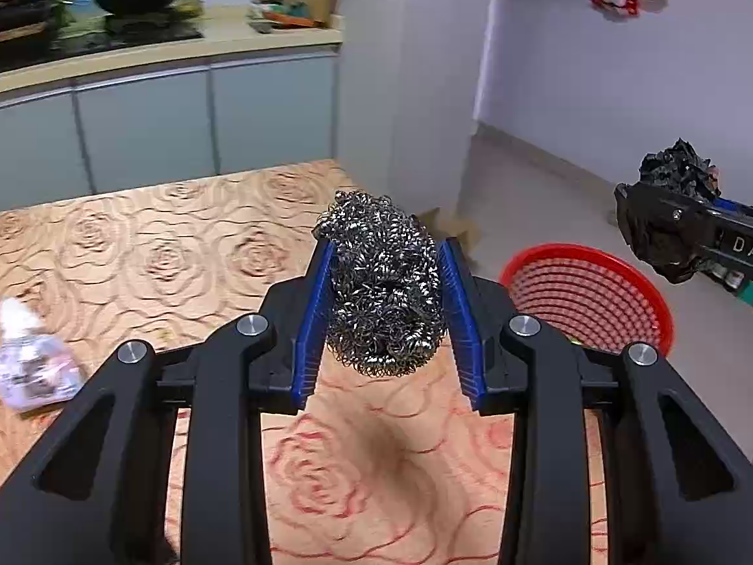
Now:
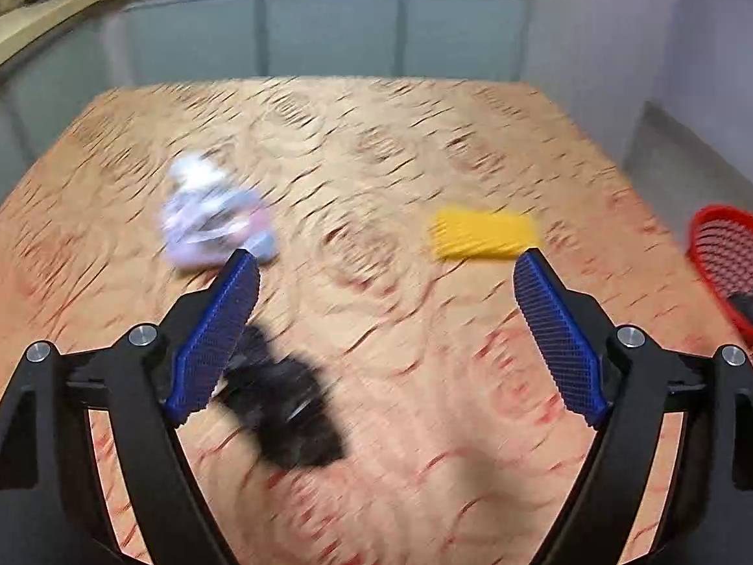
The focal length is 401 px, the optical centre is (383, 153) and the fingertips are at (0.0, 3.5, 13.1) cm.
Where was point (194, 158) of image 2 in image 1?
[13, 301]
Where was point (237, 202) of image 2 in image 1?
[44, 351]
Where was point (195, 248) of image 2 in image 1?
[24, 393]
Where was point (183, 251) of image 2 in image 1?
[16, 396]
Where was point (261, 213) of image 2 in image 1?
[67, 356]
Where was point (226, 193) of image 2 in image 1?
[36, 341]
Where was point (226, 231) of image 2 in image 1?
[43, 375]
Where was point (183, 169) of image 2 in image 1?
[3, 316]
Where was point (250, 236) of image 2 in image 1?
[63, 377]
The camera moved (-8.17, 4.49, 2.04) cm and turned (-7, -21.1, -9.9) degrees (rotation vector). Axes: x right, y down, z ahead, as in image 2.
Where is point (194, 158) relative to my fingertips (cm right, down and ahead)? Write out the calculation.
Match in image 1: (13, 301)
Lens distortion: too large to triangulate
Depth ≈ 31.5 cm
Right of the camera ≈ -16.1 cm
Down from the camera ≈ 0.4 cm
From the fingertips = (right, down, depth) - fingertips = (-16.1, 0.4, 31.5) - (0.0, 3.5, 13.1) = (-16.1, -3.1, 18.4) cm
Between the fingers? no
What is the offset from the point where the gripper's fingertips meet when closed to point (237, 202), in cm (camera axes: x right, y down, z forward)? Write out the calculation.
Match in image 1: (44, 351)
Lens distortion: too large to triangulate
Depth ≈ 26.5 cm
Right of the camera ≈ -10.2 cm
Down from the camera ≈ 3.4 cm
From the fingertips = (right, down, depth) - fingertips = (-10.2, 3.4, 26.5) - (0.0, 3.5, 13.1) = (-10.2, -0.1, 13.4) cm
Between the fingers? no
